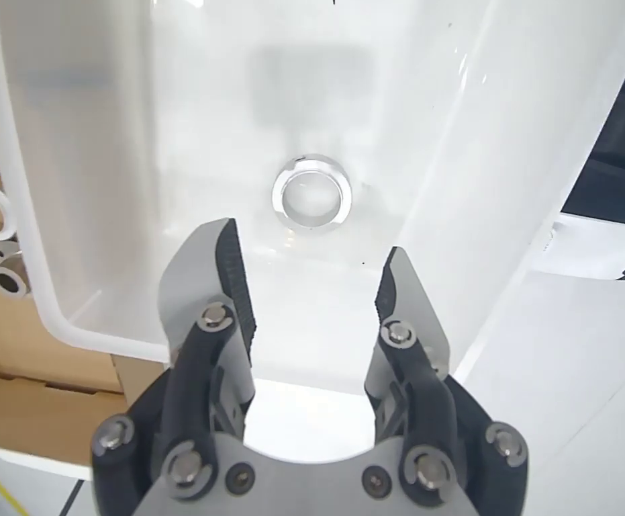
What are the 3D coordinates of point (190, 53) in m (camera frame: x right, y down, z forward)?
(-0.066, -0.112, 0.169)

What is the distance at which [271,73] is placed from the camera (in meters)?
0.174

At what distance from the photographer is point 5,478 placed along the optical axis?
6.485ft

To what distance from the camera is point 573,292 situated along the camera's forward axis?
42.39 inches

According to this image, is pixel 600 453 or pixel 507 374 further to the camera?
pixel 600 453

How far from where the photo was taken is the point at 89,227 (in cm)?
16.4

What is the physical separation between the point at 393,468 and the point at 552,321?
140.0cm

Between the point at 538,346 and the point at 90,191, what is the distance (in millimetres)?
1495

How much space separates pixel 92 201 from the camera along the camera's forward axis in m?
0.164

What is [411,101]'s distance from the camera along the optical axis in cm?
17.9

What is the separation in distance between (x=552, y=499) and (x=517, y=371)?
1418 mm

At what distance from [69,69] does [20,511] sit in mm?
3704

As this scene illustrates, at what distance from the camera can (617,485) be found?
72.28 inches

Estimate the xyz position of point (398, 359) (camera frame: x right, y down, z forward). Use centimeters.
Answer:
(2.2, 2.6, 8.3)

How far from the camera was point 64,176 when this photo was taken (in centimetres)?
14.2

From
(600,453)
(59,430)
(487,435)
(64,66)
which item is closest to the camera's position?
(487,435)

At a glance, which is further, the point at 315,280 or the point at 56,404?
the point at 56,404
